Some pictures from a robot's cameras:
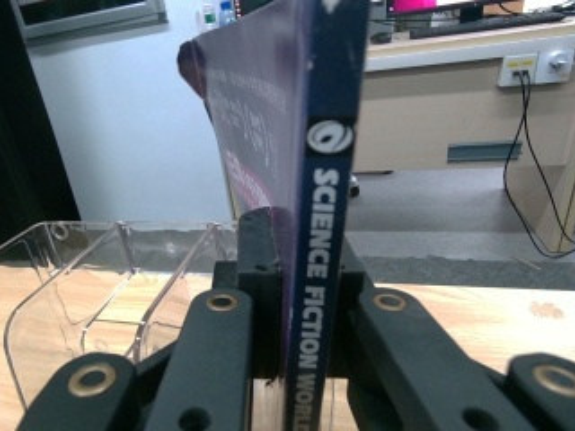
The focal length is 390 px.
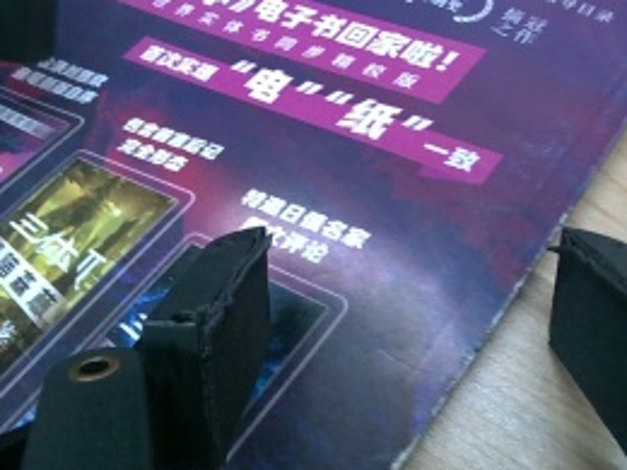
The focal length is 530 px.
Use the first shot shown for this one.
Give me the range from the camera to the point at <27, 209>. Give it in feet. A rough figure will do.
5
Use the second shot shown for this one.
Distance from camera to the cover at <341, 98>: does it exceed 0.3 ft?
Yes.
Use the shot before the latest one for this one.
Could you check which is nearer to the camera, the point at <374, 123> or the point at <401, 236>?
point at <374, 123>
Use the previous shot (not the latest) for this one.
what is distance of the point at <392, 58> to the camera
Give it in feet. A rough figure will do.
4
